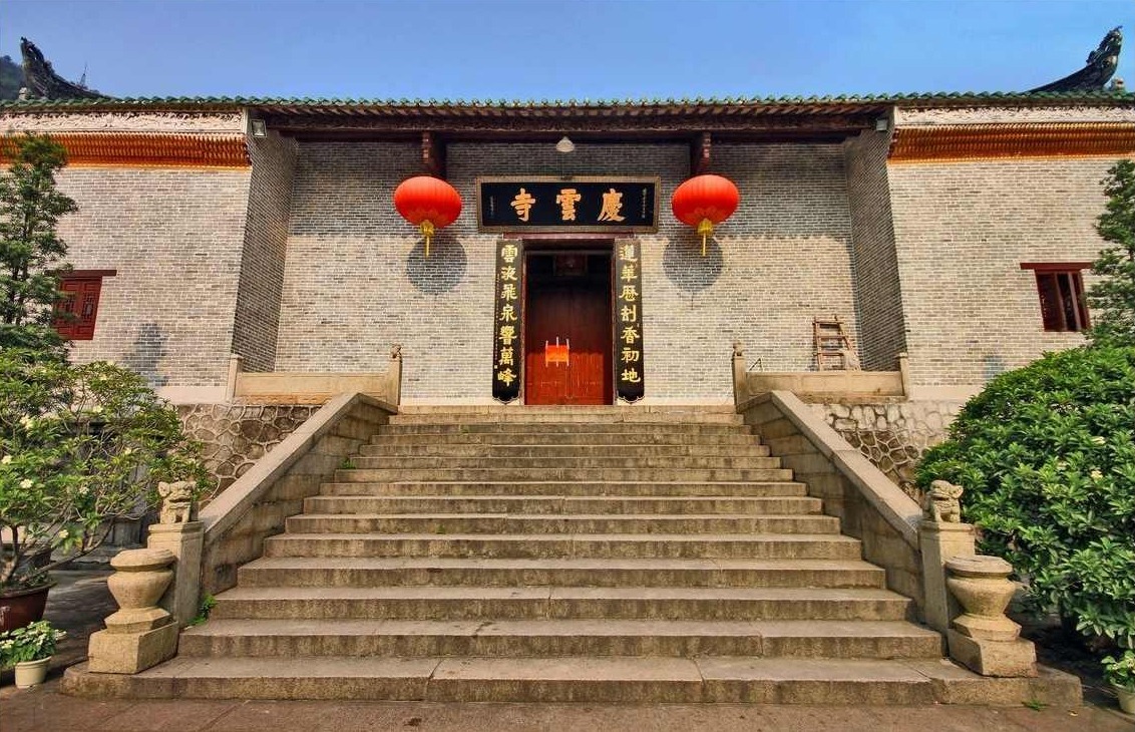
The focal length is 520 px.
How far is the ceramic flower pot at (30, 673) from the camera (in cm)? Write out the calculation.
Edges: (14, 670), (48, 670)
Real size ≈ 21.0 cm
Apparent size = 48 - 14 = 34 px
Depth = focal length * real size / apparent size = 520 * 21.0 / 34 = 321.2 cm
